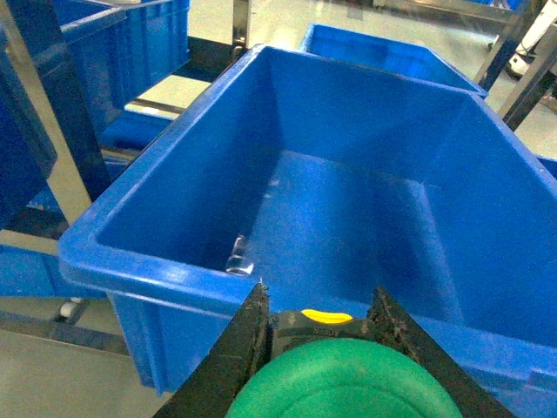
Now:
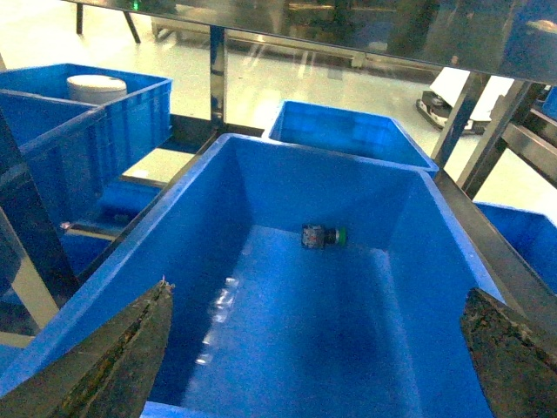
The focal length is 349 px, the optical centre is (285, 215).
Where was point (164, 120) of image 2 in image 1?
[182, 42]
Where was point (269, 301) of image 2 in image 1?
[304, 223]
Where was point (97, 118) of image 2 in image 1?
[116, 20]
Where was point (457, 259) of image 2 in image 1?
[522, 175]
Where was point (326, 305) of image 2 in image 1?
[363, 229]
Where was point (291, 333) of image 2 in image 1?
[329, 254]
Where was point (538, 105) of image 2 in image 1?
out of view
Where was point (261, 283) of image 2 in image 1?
[295, 205]
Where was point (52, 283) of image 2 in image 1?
[86, 179]
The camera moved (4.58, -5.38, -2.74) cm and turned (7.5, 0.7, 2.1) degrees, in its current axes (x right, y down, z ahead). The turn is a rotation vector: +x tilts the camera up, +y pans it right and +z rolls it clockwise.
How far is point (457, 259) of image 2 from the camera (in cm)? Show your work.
In image 1: (522, 175)
Lens distortion: small
Without the rotation = (522, 175) rotated by (-7.5, -0.7, -2.1) degrees = (513, 213)
Shift in x = 513 − 457 = 56 px
Pixels from centre = 513 − 285 = 228 px
Depth = (focal length × move right − pixels from centre × move ahead) / shift = (349 × 4.58 − 228 × (-2.74)) / 56 = (1598.42 − (-624.72)) / 56 = 2223.14 / 56 = 39.7 cm
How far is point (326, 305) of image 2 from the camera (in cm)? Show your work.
In image 1: (363, 229)
Lens distortion: small
Without the rotation = (363, 229) rotated by (-7.5, -0.7, -2.1) degrees = (361, 272)
Shift in x = 361 − 326 = 35 px
Pixels from centre = 361 − 285 = 76 px
Depth = (focal length × move right − pixels from centre × move ahead) / shift = (349 × 4.58 − 76 × (-2.74)) / 35 = (1598.42 − (-208.24)) / 35 = 1806.66 / 35 = 51.6 cm
